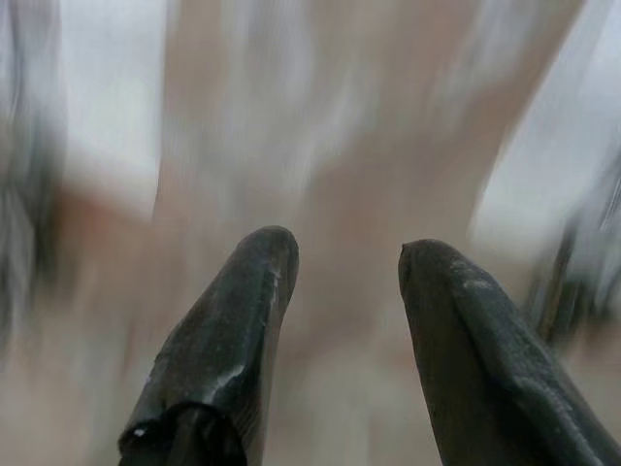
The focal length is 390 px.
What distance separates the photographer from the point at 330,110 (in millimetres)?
136

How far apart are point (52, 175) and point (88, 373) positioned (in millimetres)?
104

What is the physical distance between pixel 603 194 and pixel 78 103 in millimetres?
194

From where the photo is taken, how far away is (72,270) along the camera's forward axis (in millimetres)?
170

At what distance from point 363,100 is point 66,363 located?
0.189m

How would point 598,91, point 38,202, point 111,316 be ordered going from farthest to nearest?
point 111,316
point 38,202
point 598,91

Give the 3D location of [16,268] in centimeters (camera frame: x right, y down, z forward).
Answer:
(-12.8, 2.0, 17.1)

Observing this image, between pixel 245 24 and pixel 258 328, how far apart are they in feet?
0.346

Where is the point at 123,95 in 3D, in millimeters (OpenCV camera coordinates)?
(-66, -46, 140)

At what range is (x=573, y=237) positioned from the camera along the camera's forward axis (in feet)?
0.488

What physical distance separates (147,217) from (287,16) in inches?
3.66

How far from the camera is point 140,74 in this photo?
0.448 feet

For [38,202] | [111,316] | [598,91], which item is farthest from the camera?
[111,316]

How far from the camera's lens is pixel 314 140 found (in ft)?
0.462

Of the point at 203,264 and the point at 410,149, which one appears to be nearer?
the point at 410,149

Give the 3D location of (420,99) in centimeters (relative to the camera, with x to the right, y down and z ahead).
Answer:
(3.8, -4.2, 13.3)

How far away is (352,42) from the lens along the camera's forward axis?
0.417 feet

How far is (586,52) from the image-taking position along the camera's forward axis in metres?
0.124

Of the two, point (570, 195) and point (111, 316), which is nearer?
point (570, 195)

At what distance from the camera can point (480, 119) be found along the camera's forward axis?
0.134 metres

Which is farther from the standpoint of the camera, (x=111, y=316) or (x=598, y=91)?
(x=111, y=316)

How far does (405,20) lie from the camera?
12.4cm
